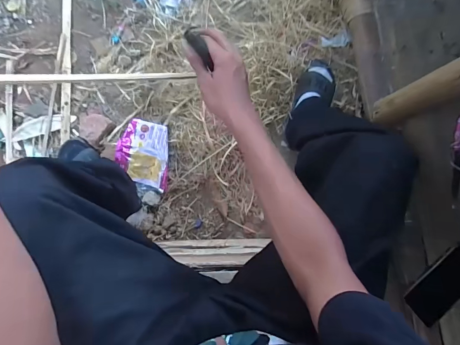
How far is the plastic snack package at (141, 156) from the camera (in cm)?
89.9
